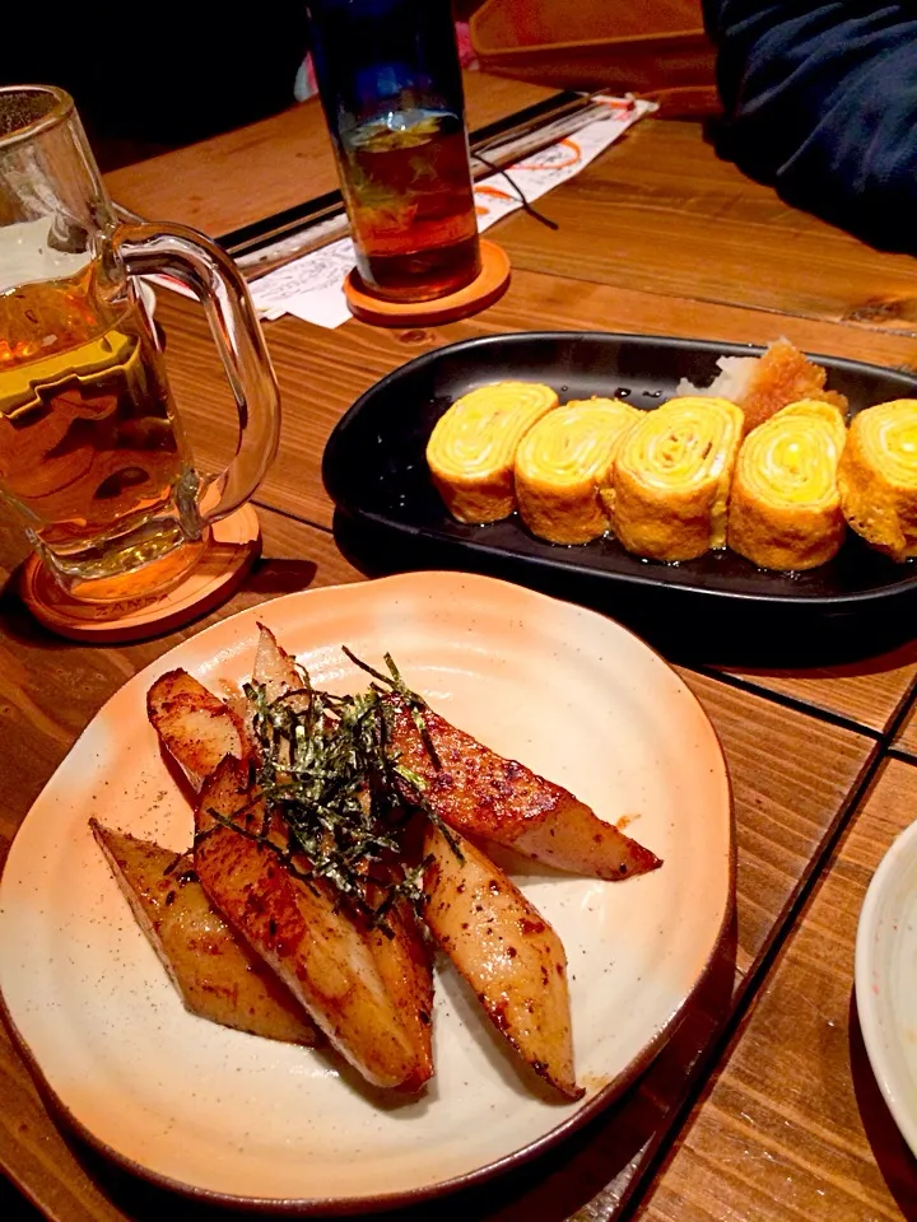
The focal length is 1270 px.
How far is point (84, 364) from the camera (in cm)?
44.8
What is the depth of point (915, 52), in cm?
67.3
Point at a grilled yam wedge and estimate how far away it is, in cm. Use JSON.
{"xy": [305, 936], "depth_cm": 31.7}
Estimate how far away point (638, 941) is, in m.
0.335
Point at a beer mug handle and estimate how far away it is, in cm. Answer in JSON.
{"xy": [231, 346], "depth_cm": 45.7}
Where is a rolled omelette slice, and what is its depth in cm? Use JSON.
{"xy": [790, 489], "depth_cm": 44.8}
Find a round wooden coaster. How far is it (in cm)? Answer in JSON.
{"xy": [149, 610], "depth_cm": 48.3}
